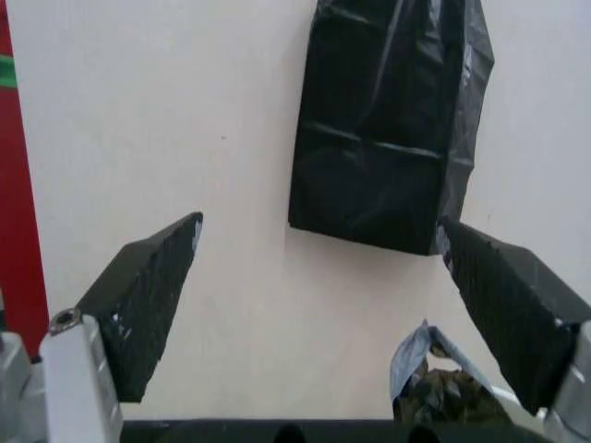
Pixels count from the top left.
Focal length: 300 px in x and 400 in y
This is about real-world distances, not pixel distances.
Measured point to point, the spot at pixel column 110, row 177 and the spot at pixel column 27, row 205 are 0.284 metres apart.
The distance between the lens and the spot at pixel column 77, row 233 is 0.480 metres.
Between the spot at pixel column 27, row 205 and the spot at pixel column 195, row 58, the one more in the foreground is the spot at pixel column 195, row 58.
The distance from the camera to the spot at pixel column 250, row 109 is 0.461 metres.
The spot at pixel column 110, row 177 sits 0.463 metres from the camera.
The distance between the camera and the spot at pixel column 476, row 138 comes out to 0.521 metres.
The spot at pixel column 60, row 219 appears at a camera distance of 0.473 metres.
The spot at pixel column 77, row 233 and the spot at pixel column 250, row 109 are 0.320 metres apart.
